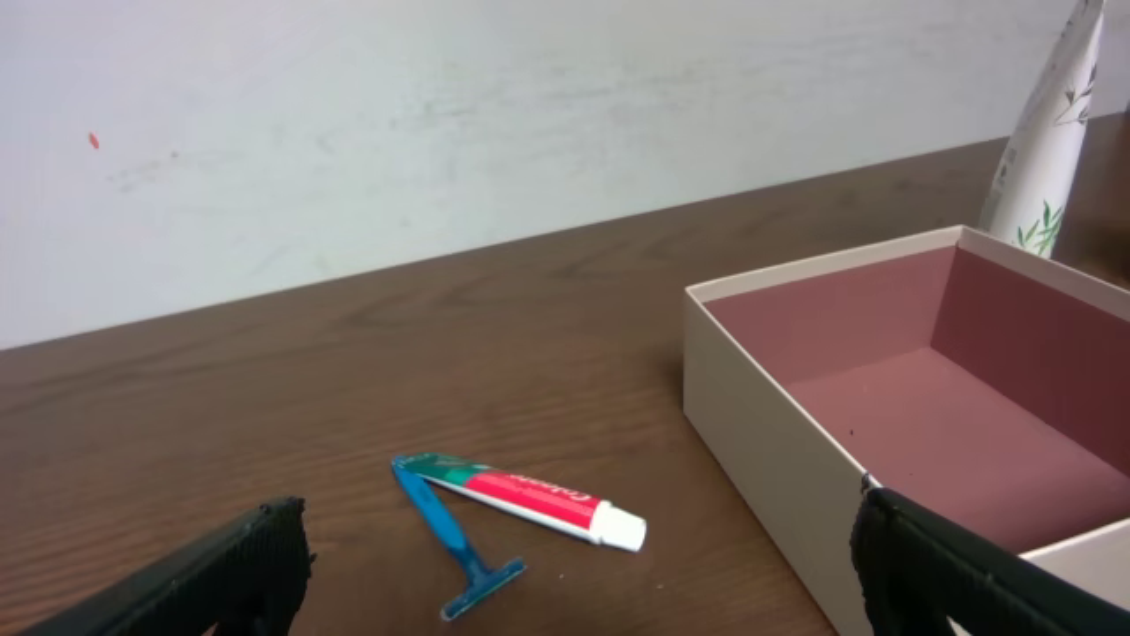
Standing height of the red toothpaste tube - 0.02 meters
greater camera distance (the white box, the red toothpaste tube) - the white box
